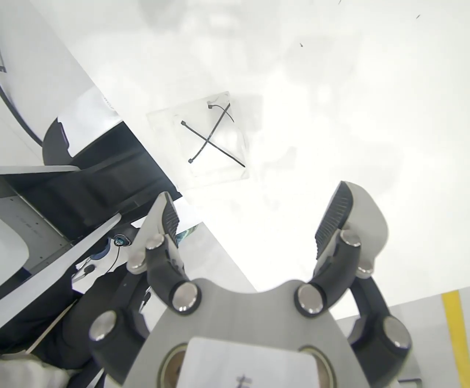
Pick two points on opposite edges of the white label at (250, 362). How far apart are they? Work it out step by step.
True span ≈ 3.5 cm
Edges: (183, 362), (315, 362)
Span in the image = 315 − 183 = 132 px
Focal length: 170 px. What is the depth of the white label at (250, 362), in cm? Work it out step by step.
Distance = focal length × true span / span in the image = 170 × 3.5 / 132 = 4.5 cm
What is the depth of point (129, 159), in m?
0.59
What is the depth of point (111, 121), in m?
0.53
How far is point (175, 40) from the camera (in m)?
0.18
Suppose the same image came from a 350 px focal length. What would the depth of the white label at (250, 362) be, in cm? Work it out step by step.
Distance = focal length × true span / span in the image = 350 × 3.5 / 132 = 9.3 cm
